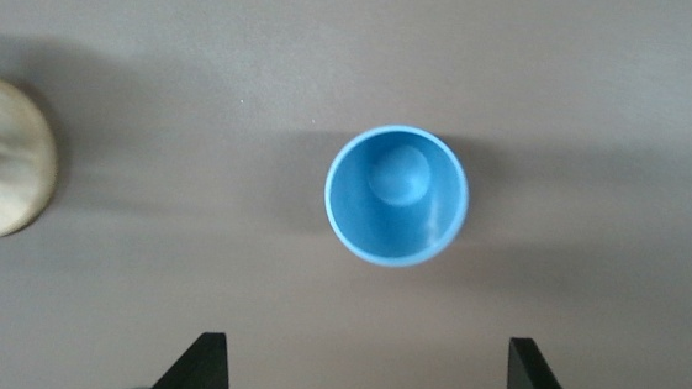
Prompt: Would a 4.4 inches advance of the TCP along its approach vector fall short of the blue cup?
1. Yes
2. No
Response: 1

Prompt: Does the extended centerline of the gripper come within 0.6 inches of the blue cup?
1. No
2. Yes
Response: 1

